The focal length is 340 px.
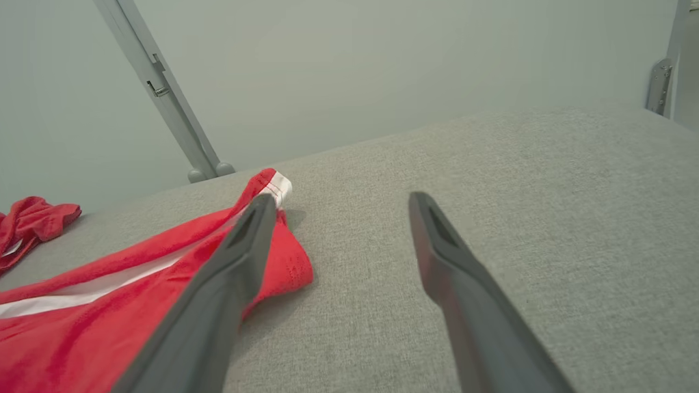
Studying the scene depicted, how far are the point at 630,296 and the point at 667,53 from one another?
2.202 ft

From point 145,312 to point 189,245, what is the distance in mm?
60

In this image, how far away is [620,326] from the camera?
0.170 meters

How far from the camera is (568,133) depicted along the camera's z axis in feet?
0.996

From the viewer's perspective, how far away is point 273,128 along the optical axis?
26.83 inches

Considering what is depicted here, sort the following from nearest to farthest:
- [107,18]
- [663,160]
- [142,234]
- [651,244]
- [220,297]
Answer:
[220,297], [651,244], [663,160], [142,234], [107,18]

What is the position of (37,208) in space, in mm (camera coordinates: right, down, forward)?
(-408, 17, 411)

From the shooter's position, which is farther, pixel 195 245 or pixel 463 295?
pixel 195 245

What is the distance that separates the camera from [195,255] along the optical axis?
0.825ft

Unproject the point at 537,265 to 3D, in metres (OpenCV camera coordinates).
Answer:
(0.110, 0.040, 0.205)

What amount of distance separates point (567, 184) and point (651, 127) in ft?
0.363

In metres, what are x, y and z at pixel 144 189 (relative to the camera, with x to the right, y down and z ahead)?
(-0.476, -0.015, 0.757)

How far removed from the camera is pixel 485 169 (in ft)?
0.947

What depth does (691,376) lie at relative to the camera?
0.486ft

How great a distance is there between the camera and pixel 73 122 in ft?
2.146

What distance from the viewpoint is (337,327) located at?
0.679 ft

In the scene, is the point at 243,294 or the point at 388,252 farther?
the point at 388,252

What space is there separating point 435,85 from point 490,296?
619 mm

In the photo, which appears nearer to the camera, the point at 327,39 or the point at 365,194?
the point at 365,194

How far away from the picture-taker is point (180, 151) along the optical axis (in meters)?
0.706

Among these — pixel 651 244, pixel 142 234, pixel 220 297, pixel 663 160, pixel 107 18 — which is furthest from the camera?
pixel 107 18

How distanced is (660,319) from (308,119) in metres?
0.594

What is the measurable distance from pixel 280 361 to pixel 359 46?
1.757 ft
